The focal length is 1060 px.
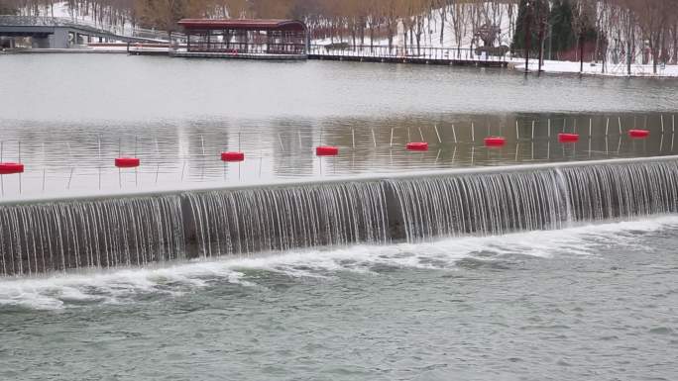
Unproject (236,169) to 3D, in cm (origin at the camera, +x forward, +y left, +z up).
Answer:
(3197, 309, 63)

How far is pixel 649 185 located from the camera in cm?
3362

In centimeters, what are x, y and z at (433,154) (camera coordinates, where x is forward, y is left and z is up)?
(3644, -325, 123)

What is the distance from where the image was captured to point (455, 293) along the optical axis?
979 inches

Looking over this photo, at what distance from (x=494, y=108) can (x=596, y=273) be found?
3413 cm

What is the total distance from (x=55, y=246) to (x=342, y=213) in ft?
25.3

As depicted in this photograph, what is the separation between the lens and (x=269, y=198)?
27688 millimetres

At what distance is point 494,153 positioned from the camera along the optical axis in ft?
122

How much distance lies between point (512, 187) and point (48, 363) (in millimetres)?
15745

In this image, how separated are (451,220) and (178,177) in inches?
308

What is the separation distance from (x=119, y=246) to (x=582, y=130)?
27.4 meters

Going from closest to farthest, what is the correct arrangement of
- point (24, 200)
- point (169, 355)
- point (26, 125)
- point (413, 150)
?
point (169, 355) → point (24, 200) → point (413, 150) → point (26, 125)

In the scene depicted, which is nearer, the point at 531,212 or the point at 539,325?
the point at 539,325

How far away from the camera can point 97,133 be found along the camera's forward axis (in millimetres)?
42844

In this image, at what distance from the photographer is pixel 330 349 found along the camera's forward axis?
21.2 meters

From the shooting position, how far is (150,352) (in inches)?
819

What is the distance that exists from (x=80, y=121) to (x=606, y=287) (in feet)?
98.6

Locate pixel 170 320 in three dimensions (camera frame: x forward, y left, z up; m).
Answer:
(22.44, 3.56, -2.75)

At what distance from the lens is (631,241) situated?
29969 mm

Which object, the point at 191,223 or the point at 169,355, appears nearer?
the point at 169,355

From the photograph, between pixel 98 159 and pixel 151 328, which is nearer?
pixel 151 328

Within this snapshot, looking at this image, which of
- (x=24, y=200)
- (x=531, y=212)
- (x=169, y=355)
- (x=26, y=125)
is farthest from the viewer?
(x=26, y=125)

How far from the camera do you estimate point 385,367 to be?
20.4 m
